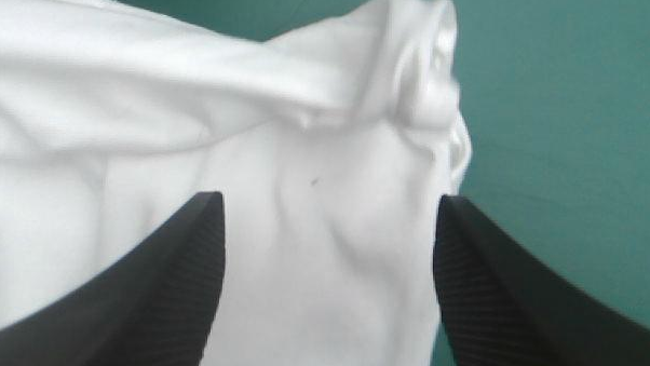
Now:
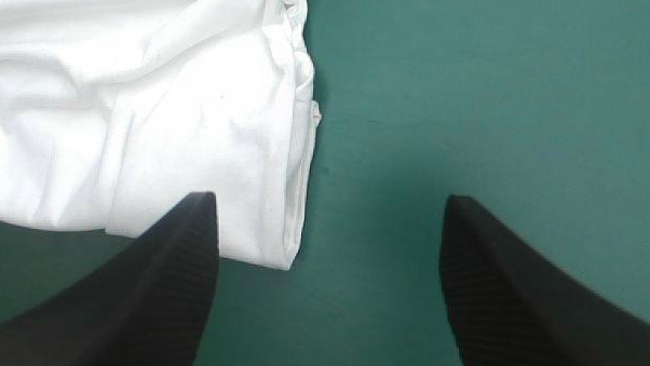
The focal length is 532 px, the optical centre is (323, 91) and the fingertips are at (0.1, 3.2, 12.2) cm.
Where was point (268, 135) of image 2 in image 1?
[407, 268]
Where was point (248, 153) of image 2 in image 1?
[371, 292]
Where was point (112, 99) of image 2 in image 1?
[102, 165]
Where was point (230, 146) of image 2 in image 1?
[336, 274]
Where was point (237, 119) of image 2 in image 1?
[347, 230]
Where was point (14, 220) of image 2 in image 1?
out of view
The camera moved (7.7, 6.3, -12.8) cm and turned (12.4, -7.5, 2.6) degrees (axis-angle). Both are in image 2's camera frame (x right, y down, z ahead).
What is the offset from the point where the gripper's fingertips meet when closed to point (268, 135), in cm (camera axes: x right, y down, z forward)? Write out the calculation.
Same point in image 1: (407, 268)
Lens distortion: small
Corrected for the turn = (407, 268) rotated by (-12.4, 7.5, -2.6) degrees = (506, 411)
Disparity in y = 411 - 135 = 276 px
Pixels from centre = 411 - 91 = 320 px
Depth = (focal length × move down - pixels from centre × move ahead) / disparity = (532 × 6.3 - 320 × (-12.8)) / 276 = (3351.6 - (-4096)) / 276 = 7447.6 / 276 = 27.0 cm
Right of the camera = (x - centre x) × depth / focal length = (268 - 323) × 27.0 / 532 = -2.8 cm
Down from the camera = (y - centre y) × depth / focal length = (135 - 91) × 27.0 / 532 = 2.2 cm
From the fingertips = (right, down, depth) - fingertips = (-2.8, 2.2, 27.0) - (0.1, 3.2, 12.2) = (-2.9, -1.0, 14.8) cm
Between the fingers? no
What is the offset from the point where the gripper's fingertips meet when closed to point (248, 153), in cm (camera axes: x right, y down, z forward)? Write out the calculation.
Same point in image 1: (371, 292)
Lens distortion: small
Corrected for the turn = (371, 292) rotated by (-12.4, 7.5, -2.6) degrees = (466, 440)
Disparity in y = 440 - 153 = 287 px
Pixels from centre = 440 - 91 = 349 px
Depth = (focal length × move down - pixels from centre × move ahead) / disparity = (532 × 6.3 - 349 × (-12.8)) / 287 = (3351.6 - (-4467.2)) / 287 = 7818.8 / 287 = 27.2 cm
Right of the camera = (x - centre x) × depth / focal length = (248 - 323) × 27.2 / 532 = -3.8 cm
Down from the camera = (y - centre y) × depth / focal length = (153 - 91) × 27.2 / 532 = 3.2 cm
From the fingertips = (right, down, depth) - fingertips = (-3.8, 3.2, 27.2) - (0.1, 3.2, 12.2) = (-3.9, 0.0, 15.0) cm
Between the fingers? no
